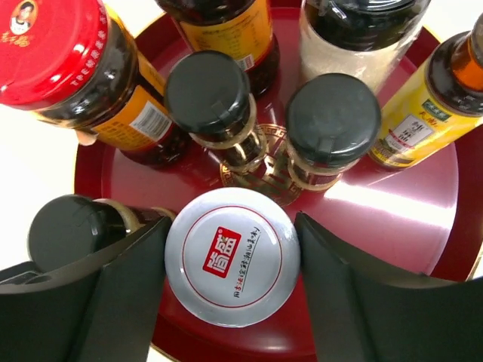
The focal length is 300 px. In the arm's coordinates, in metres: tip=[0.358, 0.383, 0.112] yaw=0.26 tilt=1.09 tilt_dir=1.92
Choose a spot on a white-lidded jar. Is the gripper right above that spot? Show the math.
White-lidded jar: pixel (232, 256)
Where the gripper would land: (232, 222)
Error right in the picture: about 0.006 m
Error up in the picture: about -0.016 m
Picture right, in the arm's axes = (cos(yaw), sin(yaw)) = (cos(0.26), sin(0.26)) = (0.966, 0.257)
Picture up, in the arm's axes = (-sin(yaw), cos(yaw)) = (-0.257, 0.966)
Move = error right * picture right + error up * picture up = 0.006 * (0.966, 0.257) + (-0.016) * (-0.257, 0.966) = (0.010, -0.014) m
Goal = tip + move = (0.358, 0.383) + (0.010, -0.014) = (0.368, 0.369) m
Distance to move = sqrt(0.010^2 + (-0.014)^2) = 0.017 m
Lined up (within 0.02 m)? 0.017 < 0.02, so yes
